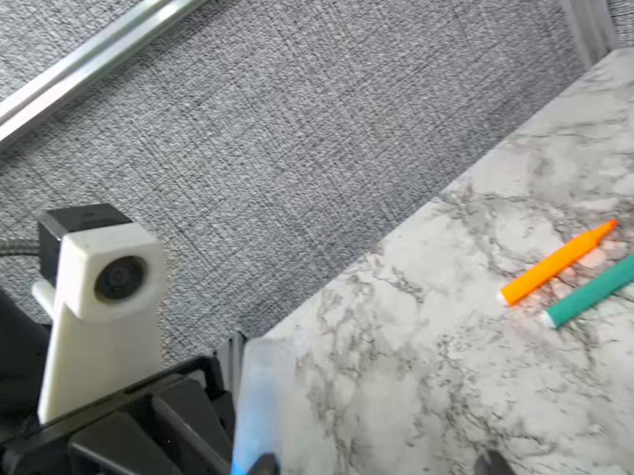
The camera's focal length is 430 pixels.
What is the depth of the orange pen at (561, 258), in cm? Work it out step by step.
Real span ≈ 12.1 cm
Edges: (502, 301), (615, 220)
Apparent span = √((615 − 502)² + (301 − 220)²) = 139 px
Depth = focal length × real span ÷ apparent span = 430 × 12.1 ÷ 139 = 37.4 cm
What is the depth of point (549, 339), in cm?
33.7
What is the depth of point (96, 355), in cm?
18.4
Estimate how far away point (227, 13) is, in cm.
55.8
